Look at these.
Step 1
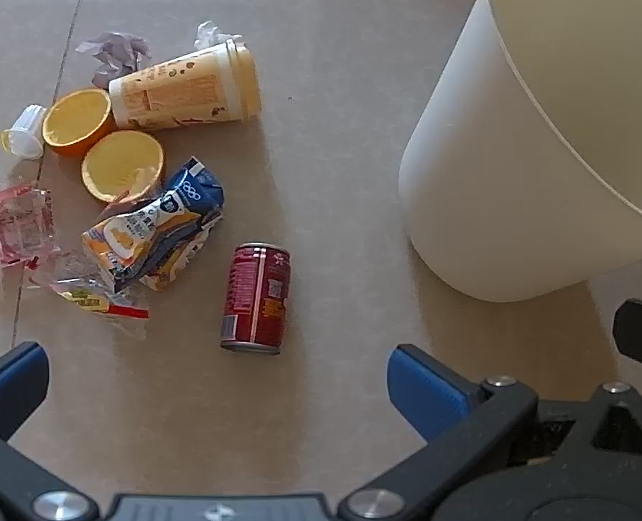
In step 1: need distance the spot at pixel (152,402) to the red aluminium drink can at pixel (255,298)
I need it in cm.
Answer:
Around 12.9 cm, point to point.
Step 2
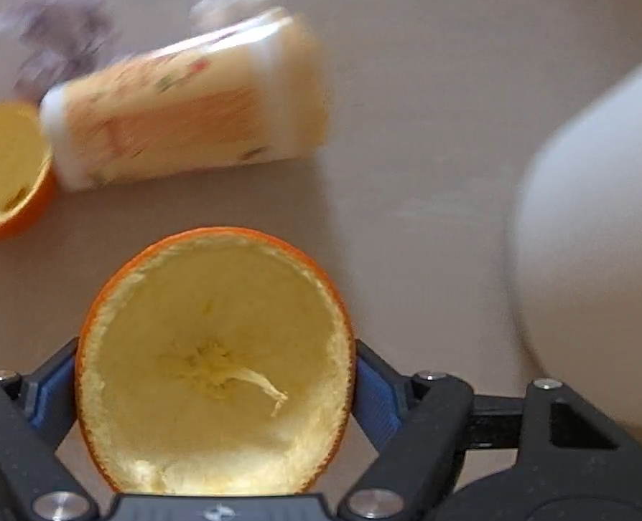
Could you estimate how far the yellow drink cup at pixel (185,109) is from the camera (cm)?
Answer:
The yellow drink cup at pixel (185,109) sits about 23.6 cm away.
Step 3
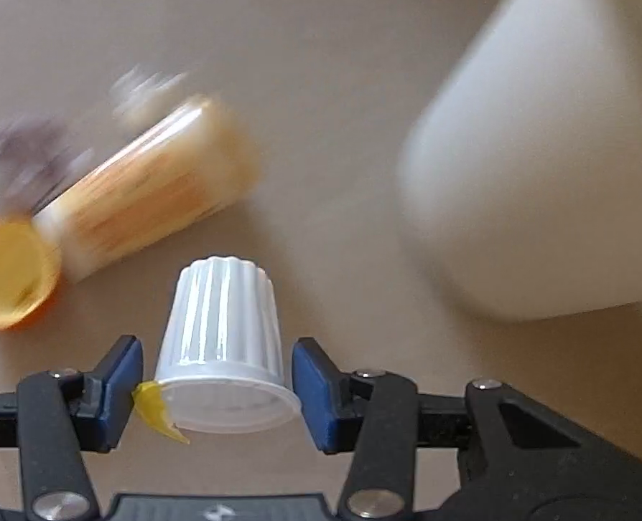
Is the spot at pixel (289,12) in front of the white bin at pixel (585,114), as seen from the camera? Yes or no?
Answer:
no
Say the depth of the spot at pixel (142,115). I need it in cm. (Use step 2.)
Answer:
The spot at pixel (142,115) sits about 23.4 cm away.
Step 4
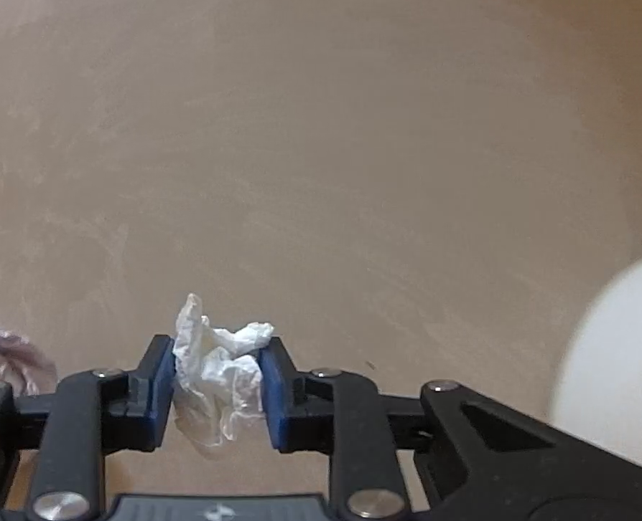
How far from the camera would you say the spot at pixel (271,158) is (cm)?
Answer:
Around 29.8 cm.
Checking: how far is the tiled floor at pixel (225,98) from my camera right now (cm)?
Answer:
Depth: 30.0 cm.
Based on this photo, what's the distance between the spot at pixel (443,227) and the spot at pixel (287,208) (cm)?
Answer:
Roughly 9.5 cm in a straight line.
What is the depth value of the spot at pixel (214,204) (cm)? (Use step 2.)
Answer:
The camera is 29.9 cm from the spot at pixel (214,204).
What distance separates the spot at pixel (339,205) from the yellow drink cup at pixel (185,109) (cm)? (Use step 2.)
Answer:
roughly 11.6 cm
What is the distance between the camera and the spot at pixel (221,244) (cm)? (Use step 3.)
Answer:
The depth is 38.8 cm.
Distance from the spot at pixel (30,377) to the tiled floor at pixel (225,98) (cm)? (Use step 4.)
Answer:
Roughly 19.1 cm.
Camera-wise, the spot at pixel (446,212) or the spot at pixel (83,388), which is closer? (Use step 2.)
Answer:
The spot at pixel (83,388) is closer.
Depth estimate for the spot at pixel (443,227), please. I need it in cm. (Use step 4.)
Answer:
The depth is 31.3 cm.
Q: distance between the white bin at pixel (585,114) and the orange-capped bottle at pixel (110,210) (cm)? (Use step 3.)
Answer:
approx 27.2 cm
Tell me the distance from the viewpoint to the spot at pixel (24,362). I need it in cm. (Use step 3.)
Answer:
About 32.6 cm from the camera.
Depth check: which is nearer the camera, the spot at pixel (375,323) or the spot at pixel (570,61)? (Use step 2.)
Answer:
The spot at pixel (375,323) is closer.
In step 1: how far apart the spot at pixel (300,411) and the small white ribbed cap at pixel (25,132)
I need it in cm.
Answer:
36.5 cm
